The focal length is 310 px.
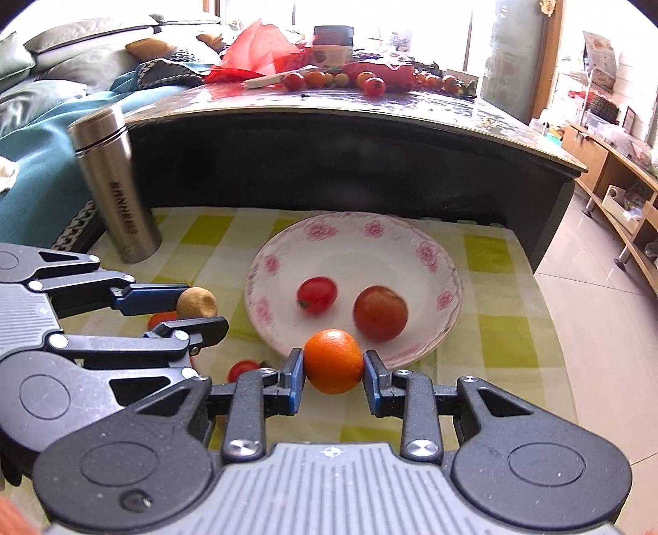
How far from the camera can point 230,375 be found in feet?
0.676

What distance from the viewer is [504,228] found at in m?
0.338

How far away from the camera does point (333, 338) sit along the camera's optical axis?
5.31 inches

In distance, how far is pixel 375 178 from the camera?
32.5 cm

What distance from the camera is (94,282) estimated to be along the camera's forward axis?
0.120 meters

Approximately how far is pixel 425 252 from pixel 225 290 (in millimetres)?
194

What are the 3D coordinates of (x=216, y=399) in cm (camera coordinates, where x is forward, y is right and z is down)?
(8.5, -3.5, 3.5)

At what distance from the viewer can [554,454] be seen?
0.146 feet

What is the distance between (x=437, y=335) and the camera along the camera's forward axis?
8.29 inches

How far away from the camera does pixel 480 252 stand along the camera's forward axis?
0.308 meters

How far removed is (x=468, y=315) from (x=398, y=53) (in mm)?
959

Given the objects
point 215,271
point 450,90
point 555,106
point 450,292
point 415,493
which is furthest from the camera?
point 555,106

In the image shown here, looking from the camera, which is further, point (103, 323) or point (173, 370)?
point (103, 323)

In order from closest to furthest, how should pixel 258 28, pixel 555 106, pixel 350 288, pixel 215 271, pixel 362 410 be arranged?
pixel 362 410
pixel 350 288
pixel 215 271
pixel 258 28
pixel 555 106

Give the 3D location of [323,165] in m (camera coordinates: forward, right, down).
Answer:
(0.321, -0.009, -0.132)

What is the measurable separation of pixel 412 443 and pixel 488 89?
2842mm

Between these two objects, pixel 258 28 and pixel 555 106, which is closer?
pixel 258 28

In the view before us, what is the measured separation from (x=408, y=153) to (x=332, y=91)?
16.9 cm

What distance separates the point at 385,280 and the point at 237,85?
1.526ft

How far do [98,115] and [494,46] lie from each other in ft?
9.138

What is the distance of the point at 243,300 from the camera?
0.906 feet

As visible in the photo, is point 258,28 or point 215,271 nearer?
point 215,271

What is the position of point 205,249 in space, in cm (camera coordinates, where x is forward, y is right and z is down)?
(32.6, -14.2, -4.1)
